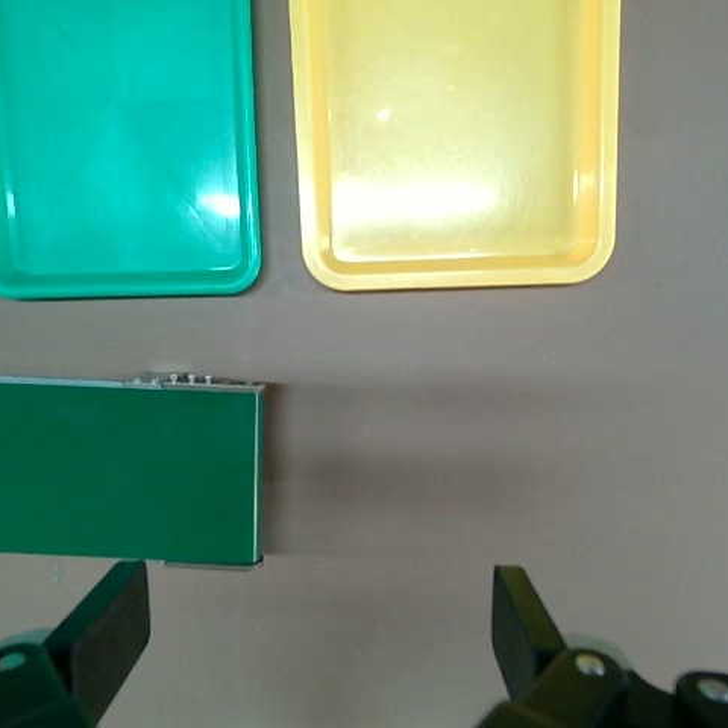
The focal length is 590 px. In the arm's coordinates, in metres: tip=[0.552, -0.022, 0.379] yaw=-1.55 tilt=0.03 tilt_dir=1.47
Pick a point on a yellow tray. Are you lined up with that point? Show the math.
Yellow tray: pixel (457, 120)
Spot straight below the gripper: (361, 385)
Error right in the picture ≈ 0.086 m
Error up in the picture ≈ 0.232 m
Picture right, in the arm's axes = (cos(yaw), sin(yaw)) = (cos(-1.55), sin(-1.55)) = (0.021, -1.000)
Picture up, in the arm's axes = (-sin(yaw), cos(yaw)) = (1.000, 0.021)
Move = error right × picture right + error up × picture up = 0.086 × (0.021, -1.000) + 0.232 × (1.000, 0.021) = (0.234, -0.081) m
Goal = tip + move = (0.552, -0.022) + (0.234, -0.081) = (0.786, -0.103) m
Distance to move = √(0.234² + (-0.081)²) = 0.248 m
Lined up (within 0.02 m)? 0.248 ≥ 0.02, so no
